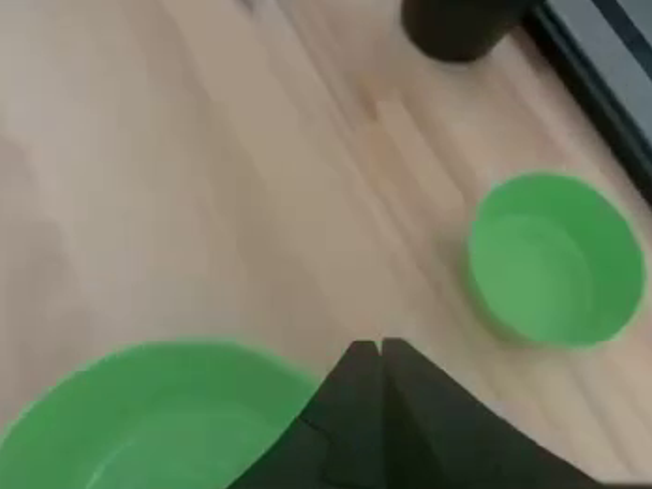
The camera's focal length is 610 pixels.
(1) What's the camera depth reading for pixel 604,431? Give it in mm. Reply in plain English.
Solution: 400 mm, roughly.
(2) pixel 255,383 further from lens than pixel 261,295
Solution: no
(3) What's the spatial distance between pixel 32,246 and pixel 143,439? Give it in mm. Reply in plain English.
Solution: I'd say 90 mm.
(4) Can you see whether pixel 143,439 or pixel 38,118 is farther from the camera? Reply in plain English.
Solution: My answer is pixel 38,118.
